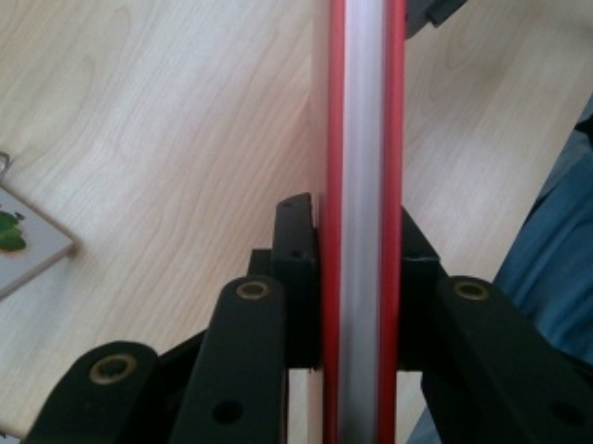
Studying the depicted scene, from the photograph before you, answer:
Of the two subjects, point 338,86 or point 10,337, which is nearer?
point 338,86

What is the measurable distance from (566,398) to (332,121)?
0.053 meters

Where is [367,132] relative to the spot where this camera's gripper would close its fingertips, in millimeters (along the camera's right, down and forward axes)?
(2, -22, -43)

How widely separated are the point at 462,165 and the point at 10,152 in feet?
1.082

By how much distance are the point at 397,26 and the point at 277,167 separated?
230 mm

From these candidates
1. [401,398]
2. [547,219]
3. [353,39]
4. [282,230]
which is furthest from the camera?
[547,219]

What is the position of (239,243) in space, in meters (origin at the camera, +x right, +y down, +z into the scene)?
(-0.041, 0.016, 0.293)

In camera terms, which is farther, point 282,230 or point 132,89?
point 132,89

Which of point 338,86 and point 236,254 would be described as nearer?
point 338,86

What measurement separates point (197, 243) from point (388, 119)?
0.237m

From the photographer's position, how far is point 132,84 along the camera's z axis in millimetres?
275

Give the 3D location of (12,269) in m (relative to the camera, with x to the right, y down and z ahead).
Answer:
(-0.150, 0.025, 0.209)

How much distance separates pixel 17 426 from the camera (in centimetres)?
26.6

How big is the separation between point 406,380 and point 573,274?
165 millimetres

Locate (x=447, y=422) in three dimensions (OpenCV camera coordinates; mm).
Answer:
(27, 36, 72)

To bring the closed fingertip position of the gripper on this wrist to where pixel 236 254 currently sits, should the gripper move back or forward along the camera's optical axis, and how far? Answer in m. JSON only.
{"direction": "forward", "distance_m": 0.180}

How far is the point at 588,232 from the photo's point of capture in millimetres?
343

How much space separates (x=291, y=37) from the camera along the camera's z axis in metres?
0.297

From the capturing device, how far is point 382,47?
69mm

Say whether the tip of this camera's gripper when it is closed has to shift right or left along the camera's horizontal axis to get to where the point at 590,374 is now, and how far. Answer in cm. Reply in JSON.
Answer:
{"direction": "right", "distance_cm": 3.6}

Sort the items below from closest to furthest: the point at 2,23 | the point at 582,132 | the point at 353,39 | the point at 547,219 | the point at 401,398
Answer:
the point at 353,39
the point at 2,23
the point at 401,398
the point at 547,219
the point at 582,132

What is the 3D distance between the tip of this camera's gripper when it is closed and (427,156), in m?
0.236

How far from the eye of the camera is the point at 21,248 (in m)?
0.224

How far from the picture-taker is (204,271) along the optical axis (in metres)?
0.289

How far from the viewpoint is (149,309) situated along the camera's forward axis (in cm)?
28.2

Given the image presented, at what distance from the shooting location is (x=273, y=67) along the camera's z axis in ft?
0.966
